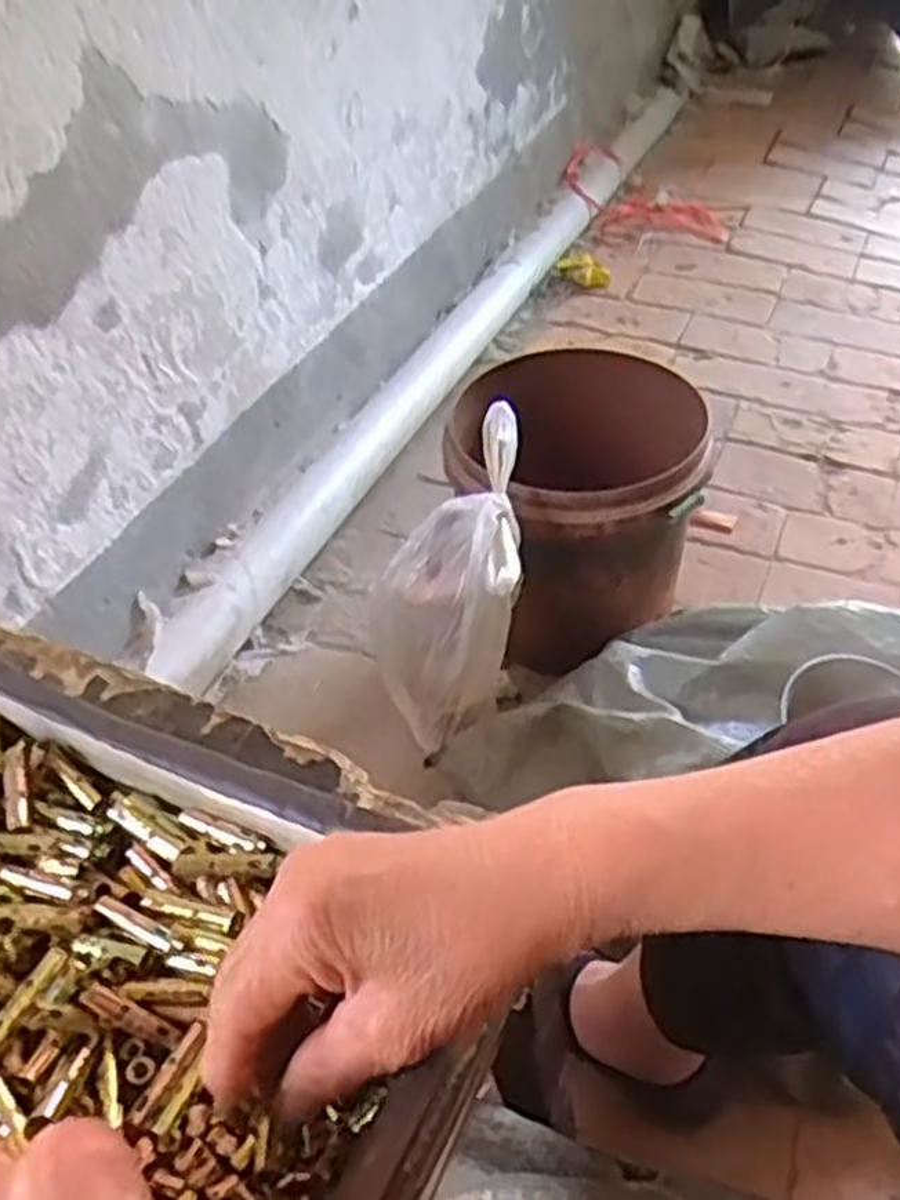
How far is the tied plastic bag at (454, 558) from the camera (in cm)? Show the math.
Edge pixels: (499, 399), (431, 761)
Real span ≈ 33.1 cm
Span in the image = √((499 − 431)² + (761 − 399)²) = 368 px
Focal length ≈ 980 px
Depth = focal length × real span ÷ span in the image = 980 × 33.1 ÷ 368 = 88.1 cm
